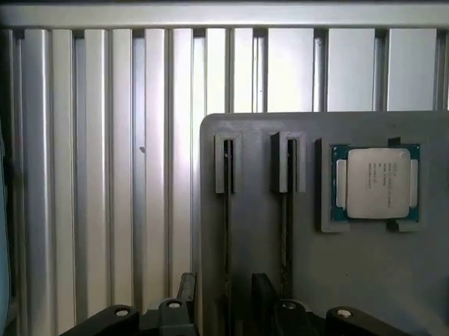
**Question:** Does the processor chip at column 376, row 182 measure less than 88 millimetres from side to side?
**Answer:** yes

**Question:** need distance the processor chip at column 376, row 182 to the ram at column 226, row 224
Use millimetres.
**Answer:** approximately 94 millimetres

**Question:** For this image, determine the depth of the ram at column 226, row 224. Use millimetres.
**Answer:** approximately 196 millimetres

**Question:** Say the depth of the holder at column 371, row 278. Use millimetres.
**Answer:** approximately 197 millimetres

